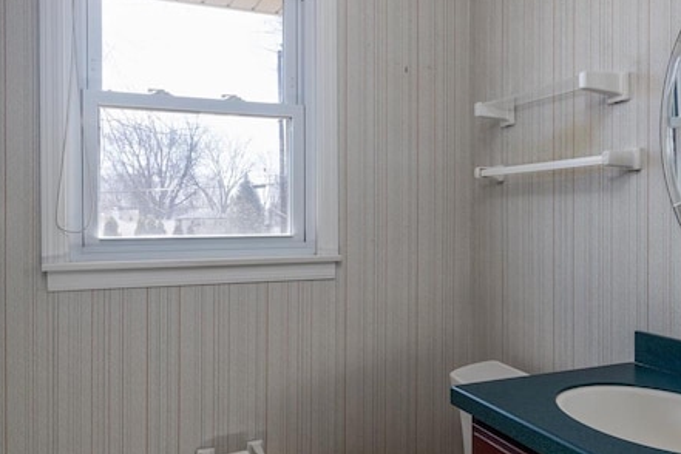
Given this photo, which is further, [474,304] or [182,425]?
[474,304]

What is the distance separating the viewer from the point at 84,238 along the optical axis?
73.8 inches

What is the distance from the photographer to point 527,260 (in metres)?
1.93

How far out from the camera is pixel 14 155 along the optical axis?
177 centimetres

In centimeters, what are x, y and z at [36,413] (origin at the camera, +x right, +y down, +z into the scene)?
(-89, 55, 180)

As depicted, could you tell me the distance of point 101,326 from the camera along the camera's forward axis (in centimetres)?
185

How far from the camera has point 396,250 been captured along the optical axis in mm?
2182

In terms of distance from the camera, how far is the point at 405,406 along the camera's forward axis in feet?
7.24

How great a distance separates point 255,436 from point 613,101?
1.54 m

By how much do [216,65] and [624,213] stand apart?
139 cm

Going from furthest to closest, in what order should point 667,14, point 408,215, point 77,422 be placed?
point 408,215 > point 77,422 > point 667,14

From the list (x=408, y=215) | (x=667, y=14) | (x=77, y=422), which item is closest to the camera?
(x=667, y=14)

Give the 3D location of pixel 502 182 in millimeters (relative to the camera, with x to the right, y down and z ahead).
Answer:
(589, -160, 2068)

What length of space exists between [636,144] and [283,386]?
1357 millimetres

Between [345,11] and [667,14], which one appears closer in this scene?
[667,14]

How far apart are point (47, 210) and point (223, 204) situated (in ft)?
1.71

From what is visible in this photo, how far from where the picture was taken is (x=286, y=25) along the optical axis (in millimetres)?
2102

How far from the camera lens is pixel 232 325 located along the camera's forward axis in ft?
6.47

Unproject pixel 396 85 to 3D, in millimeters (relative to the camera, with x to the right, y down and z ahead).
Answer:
(212, -530, 2171)

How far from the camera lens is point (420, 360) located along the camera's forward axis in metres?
2.22

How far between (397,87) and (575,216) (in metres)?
0.84

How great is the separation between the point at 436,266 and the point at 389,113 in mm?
611

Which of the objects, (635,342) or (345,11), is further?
(345,11)
